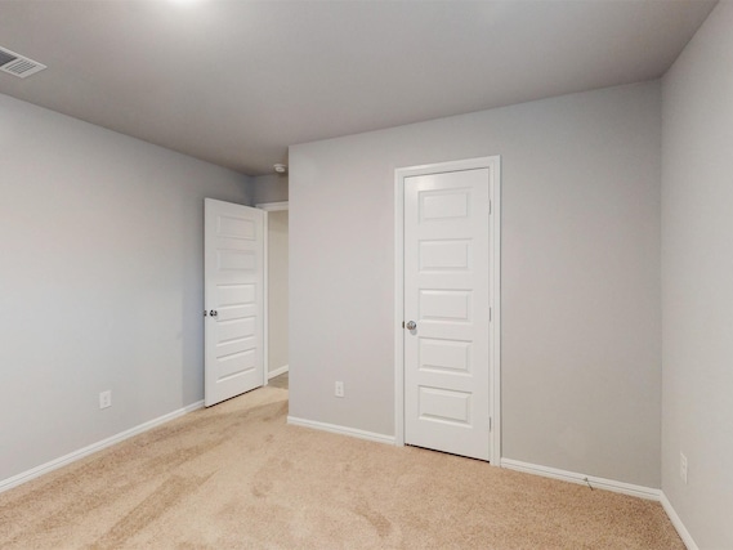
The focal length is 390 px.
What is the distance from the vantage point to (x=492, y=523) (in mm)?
2056

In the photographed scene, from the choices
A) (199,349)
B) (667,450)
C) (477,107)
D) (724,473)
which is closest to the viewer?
(724,473)

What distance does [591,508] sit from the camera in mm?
2178

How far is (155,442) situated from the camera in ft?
9.87

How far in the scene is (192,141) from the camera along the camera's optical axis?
10.8 ft

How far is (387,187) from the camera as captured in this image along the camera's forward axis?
3.03 m

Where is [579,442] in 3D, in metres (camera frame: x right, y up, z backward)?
(1.33, -1.05, -2.45)

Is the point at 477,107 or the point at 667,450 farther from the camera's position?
the point at 477,107

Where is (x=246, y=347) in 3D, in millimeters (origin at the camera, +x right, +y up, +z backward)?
(-1314, -789, -4230)

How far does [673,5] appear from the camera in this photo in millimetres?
1629

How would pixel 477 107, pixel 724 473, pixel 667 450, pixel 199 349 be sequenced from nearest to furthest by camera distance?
pixel 724 473 < pixel 667 450 < pixel 477 107 < pixel 199 349

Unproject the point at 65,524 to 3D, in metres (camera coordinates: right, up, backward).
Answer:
(-1.58, -1.31, -2.01)

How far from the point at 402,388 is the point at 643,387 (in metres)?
1.52

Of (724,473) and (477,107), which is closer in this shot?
(724,473)

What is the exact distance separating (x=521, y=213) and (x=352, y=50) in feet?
4.81

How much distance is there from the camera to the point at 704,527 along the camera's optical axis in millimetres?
1740

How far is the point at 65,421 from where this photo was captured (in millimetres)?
2705

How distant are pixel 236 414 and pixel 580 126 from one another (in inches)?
141

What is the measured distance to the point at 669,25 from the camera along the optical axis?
1.76 m

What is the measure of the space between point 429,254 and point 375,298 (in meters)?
0.55

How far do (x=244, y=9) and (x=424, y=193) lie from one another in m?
1.67

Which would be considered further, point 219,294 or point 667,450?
point 219,294

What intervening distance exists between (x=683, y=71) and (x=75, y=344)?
4.07 meters
